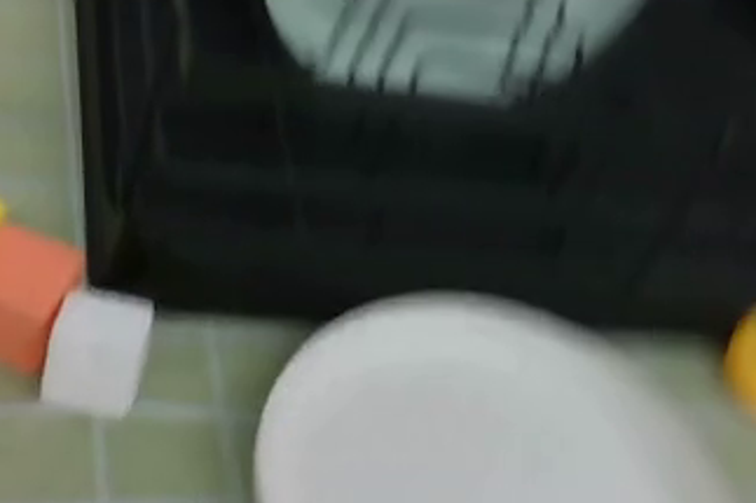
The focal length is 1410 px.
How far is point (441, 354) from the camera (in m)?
0.583
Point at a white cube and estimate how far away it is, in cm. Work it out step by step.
Location: (101, 333)
Opposite edges: (82, 409), (111, 294)
Span in the image = √((111 - 82)² + (409 - 294)²) = 119 px
Physical span ≈ 4.4 cm
Distance = focal length · physical span / span in the image = 1410 · 4.4 / 119 = 52.1 cm
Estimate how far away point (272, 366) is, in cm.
56.2
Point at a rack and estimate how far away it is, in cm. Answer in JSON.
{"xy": [693, 171], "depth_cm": 70.2}
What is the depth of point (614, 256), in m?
0.630
